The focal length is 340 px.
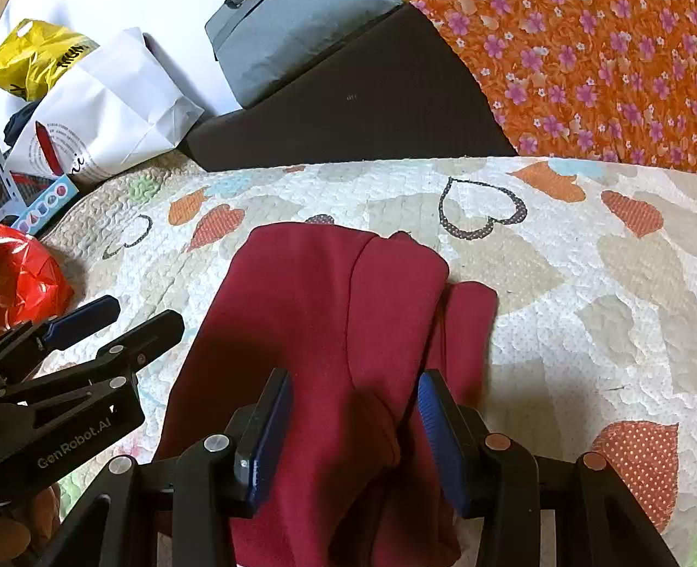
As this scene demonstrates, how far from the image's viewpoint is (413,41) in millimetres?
385

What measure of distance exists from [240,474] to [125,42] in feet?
2.817

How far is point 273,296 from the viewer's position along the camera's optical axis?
24.0 centimetres

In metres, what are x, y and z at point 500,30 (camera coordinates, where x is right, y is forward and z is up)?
(0.207, 0.330, 0.347)

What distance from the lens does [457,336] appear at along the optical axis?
0.679ft

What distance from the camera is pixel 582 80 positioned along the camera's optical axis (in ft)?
1.082

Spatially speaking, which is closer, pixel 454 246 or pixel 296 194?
pixel 454 246

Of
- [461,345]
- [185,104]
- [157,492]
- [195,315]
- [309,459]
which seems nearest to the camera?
[157,492]

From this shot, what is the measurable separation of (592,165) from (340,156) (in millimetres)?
411

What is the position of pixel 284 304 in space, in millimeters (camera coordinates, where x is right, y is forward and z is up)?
(-45, 232, -15)

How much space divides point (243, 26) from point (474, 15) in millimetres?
399

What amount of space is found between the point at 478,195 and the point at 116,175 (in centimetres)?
69.3

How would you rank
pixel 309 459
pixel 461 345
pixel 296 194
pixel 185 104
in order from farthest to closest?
pixel 185 104
pixel 296 194
pixel 461 345
pixel 309 459

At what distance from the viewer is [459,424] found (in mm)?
83

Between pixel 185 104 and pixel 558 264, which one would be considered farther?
pixel 185 104

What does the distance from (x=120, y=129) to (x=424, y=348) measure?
0.691 metres

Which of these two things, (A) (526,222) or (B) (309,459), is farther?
(A) (526,222)

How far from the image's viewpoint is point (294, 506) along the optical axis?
13.3cm

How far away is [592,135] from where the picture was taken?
38.0 centimetres

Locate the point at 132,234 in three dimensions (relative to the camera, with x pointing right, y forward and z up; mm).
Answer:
(-373, 492, 86)

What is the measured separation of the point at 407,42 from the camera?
390 millimetres

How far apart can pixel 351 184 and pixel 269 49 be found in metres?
0.295

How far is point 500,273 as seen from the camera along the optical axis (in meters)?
0.288
